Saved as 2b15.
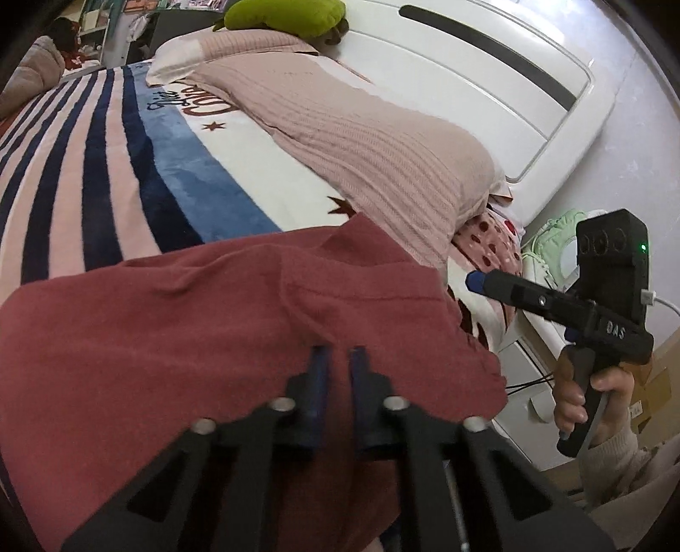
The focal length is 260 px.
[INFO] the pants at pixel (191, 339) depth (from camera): 10 cm.
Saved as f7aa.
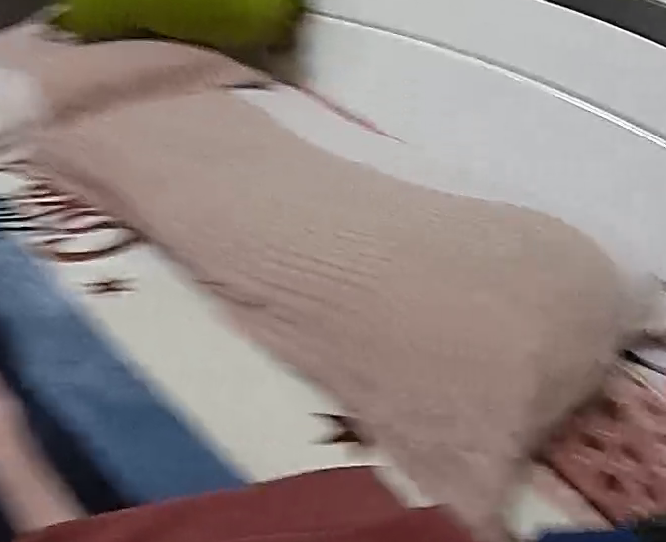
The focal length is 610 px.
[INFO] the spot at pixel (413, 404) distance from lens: 38 cm.
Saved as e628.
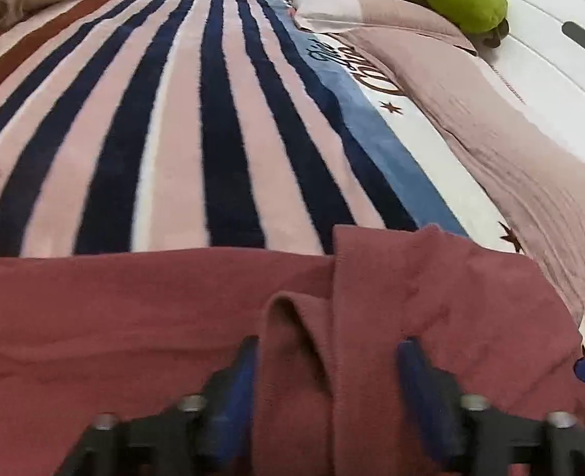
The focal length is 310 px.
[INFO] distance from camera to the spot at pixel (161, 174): 18 cm.
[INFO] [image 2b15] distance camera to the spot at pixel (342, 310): 14 cm.
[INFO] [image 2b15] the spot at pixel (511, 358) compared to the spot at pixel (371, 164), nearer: The spot at pixel (371, 164).
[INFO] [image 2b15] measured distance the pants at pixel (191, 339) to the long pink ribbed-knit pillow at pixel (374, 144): 27 cm.
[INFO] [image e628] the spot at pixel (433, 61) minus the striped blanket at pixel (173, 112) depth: 24 cm.
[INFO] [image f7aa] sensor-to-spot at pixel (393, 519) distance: 28 cm.
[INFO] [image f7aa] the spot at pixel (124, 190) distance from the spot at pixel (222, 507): 41 cm.
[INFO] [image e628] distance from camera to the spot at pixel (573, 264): 23 cm.
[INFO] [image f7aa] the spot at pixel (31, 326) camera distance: 42 cm.
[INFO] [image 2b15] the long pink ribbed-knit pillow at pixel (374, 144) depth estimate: 26 cm.
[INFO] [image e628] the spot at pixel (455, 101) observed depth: 40 cm.
